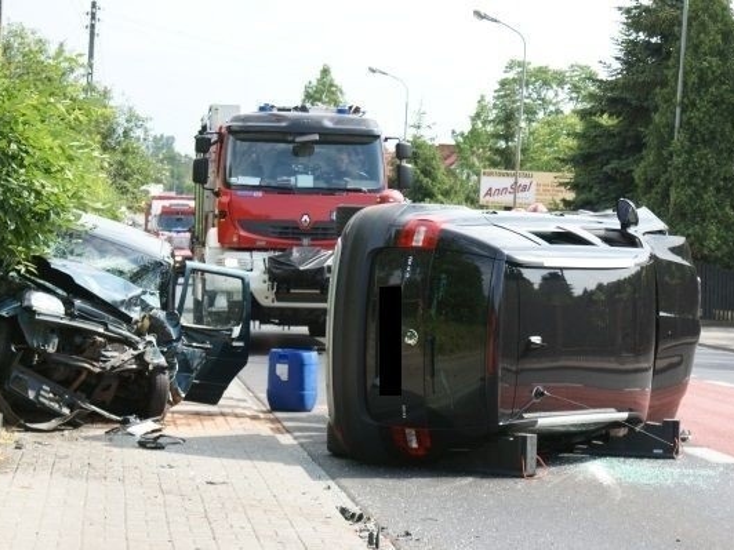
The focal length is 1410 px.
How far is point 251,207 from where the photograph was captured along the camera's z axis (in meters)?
20.2

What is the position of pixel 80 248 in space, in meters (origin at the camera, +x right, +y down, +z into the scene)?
(-2.66, -0.24, 13.10)

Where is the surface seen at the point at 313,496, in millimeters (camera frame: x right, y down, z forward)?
(-340, 1421, 9038)

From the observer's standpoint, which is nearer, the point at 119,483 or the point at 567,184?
the point at 119,483

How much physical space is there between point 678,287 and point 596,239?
982 mm

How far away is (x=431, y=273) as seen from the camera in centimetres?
1012

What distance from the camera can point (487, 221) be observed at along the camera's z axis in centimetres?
1048

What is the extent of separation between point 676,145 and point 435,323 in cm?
3466

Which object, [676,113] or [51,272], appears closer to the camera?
[51,272]

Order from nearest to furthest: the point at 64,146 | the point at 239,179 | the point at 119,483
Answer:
1. the point at 119,483
2. the point at 64,146
3. the point at 239,179

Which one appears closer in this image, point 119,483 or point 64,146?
point 119,483

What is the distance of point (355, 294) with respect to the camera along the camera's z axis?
10.4 m

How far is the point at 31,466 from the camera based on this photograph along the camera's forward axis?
931 centimetres

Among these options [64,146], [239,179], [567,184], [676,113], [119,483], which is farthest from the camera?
[567,184]

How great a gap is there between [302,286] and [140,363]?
27.4 feet

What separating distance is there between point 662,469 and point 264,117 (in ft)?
37.0

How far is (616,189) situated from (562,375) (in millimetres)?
38668

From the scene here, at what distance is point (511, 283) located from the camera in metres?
9.81

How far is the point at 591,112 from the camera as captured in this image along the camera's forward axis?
1876 inches

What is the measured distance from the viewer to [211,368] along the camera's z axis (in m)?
13.2

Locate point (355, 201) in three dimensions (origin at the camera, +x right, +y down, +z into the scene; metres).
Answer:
(-0.17, -1.05, 20.37)

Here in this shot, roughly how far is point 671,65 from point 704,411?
3016 cm

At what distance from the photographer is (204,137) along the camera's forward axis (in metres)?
21.0
